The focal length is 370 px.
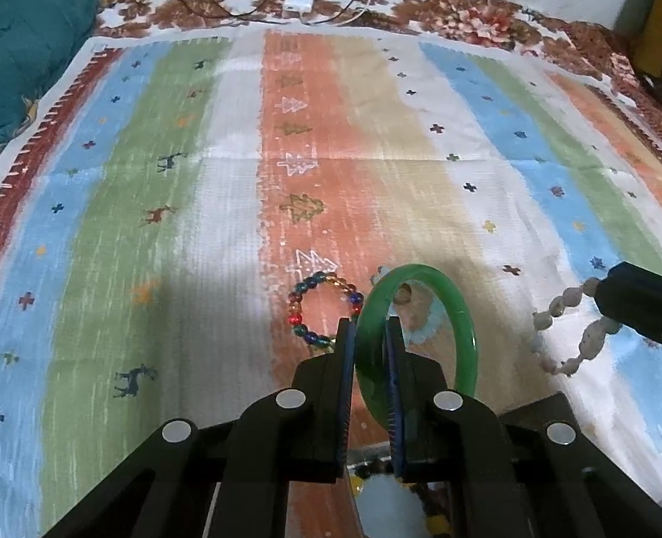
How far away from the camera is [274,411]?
7.7cm

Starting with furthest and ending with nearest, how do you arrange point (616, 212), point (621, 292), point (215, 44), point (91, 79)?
point (215, 44) > point (91, 79) > point (616, 212) > point (621, 292)

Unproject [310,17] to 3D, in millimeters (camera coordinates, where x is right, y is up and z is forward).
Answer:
(-60, 553, 675)

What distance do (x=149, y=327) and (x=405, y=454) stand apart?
9.66 inches

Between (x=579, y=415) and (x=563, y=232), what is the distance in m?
0.225

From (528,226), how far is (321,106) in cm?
30.8

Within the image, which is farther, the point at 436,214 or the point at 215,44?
the point at 215,44

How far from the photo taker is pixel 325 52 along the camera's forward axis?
0.567 meters

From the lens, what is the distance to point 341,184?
0.373 meters

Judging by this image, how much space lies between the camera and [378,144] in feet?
1.389

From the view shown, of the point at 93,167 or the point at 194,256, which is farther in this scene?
the point at 93,167

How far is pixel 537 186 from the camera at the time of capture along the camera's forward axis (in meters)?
0.410

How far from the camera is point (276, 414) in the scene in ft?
0.250

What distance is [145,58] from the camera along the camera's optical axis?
521 mm

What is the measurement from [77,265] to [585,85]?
1129mm

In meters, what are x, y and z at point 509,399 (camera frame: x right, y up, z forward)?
(0.136, -0.104, 0.250)

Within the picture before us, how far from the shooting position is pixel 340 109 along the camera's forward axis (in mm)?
463

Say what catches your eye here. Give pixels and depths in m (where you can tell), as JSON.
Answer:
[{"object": "green bangle", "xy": [460, 319]}, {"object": "striped cloth", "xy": [170, 182], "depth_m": 0.351}, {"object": "shell strand", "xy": [571, 319]}]
